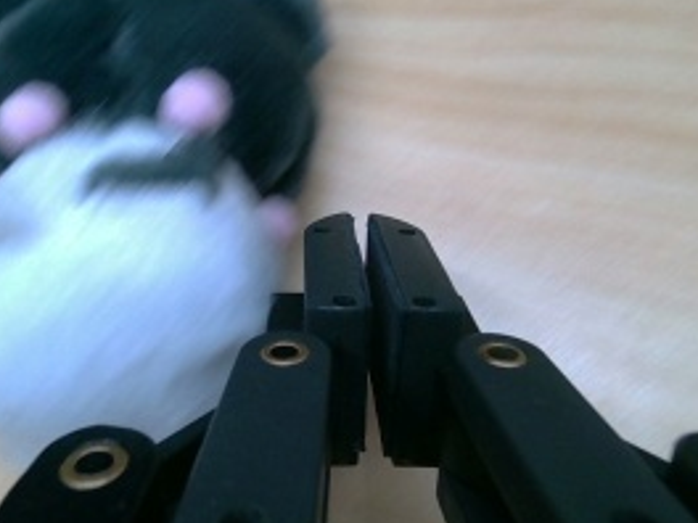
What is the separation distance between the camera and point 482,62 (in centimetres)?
15.6

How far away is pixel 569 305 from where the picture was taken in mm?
122

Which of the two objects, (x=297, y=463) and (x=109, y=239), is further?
(x=109, y=239)

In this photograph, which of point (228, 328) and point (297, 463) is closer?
point (297, 463)

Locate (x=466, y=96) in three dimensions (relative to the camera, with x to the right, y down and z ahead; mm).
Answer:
(30, -43, 151)

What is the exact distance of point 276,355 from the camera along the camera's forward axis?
72 mm

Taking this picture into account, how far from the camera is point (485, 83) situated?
0.153 meters

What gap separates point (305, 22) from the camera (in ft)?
0.416

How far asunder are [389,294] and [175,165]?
0.119 ft

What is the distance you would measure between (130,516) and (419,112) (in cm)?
12.1

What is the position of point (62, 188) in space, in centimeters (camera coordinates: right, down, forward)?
(-4.8, -1.2, 9.3)

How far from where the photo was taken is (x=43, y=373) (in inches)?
3.08

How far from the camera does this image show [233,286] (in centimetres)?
8.3

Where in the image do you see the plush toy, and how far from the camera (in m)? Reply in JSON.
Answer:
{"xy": [109, 220], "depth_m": 0.092}

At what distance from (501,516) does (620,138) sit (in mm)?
107

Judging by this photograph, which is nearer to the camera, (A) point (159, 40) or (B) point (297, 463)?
(B) point (297, 463)

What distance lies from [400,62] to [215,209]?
0.308 ft

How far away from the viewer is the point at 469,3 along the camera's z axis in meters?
0.169
